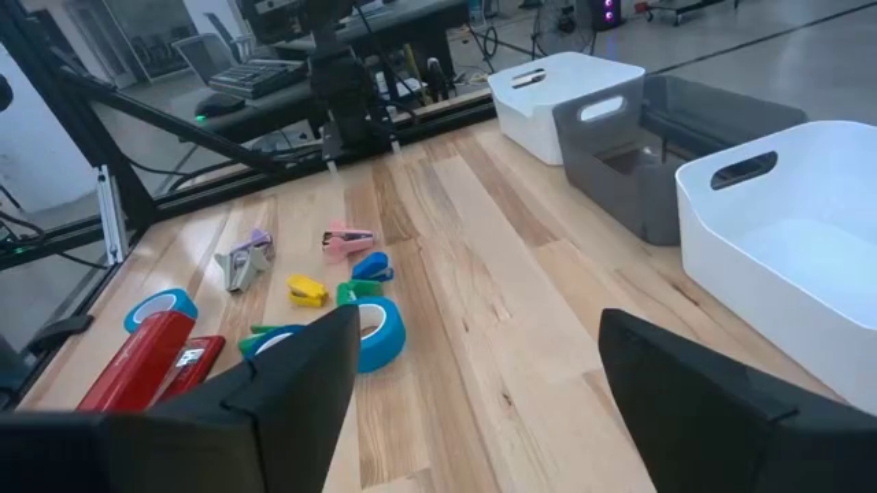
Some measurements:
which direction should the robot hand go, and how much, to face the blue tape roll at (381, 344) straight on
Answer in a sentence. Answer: It needs 54 millimeters to the left and 129 millimeters down.
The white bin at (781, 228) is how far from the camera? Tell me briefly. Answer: Depth: 359 millimeters.
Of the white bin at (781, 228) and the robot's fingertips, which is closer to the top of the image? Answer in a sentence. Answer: The white bin at (781, 228) is closer to the top edge than the robot's fingertips.
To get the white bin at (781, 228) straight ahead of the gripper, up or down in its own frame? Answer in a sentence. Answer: To aim directly at the white bin at (781, 228), the end effector must shift, in its own frame, down.
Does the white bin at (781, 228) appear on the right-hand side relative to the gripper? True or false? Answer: true
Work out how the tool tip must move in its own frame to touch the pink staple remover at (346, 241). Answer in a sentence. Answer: The hand-frame displacement from the fingertips to the pink staple remover at (346, 241) is 114 millimeters to the left, 110 millimeters down and 368 millimeters forward.
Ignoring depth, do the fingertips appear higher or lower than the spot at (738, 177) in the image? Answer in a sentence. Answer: In the image, the fingertips appear lower than the spot at (738, 177).
